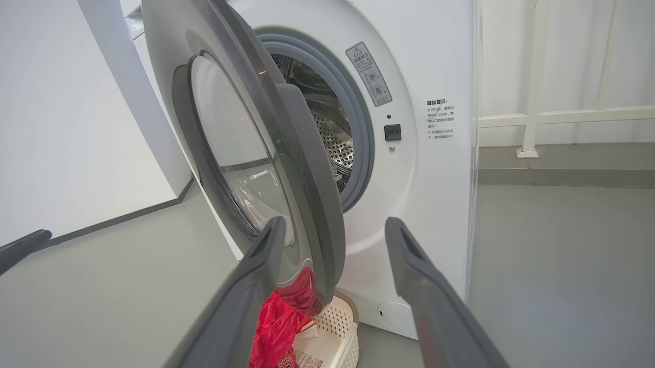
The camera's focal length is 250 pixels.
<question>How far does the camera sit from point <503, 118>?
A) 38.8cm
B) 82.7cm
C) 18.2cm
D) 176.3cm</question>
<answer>B)</answer>
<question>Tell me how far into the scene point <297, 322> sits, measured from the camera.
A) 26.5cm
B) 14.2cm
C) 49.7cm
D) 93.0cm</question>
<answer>C)</answer>
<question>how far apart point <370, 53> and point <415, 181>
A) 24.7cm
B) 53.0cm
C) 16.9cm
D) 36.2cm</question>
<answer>C)</answer>
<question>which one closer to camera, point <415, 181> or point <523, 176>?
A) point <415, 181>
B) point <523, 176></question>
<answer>A)</answer>
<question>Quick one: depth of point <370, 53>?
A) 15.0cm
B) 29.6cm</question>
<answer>B)</answer>
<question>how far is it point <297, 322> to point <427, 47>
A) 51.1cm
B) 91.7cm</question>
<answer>A)</answer>
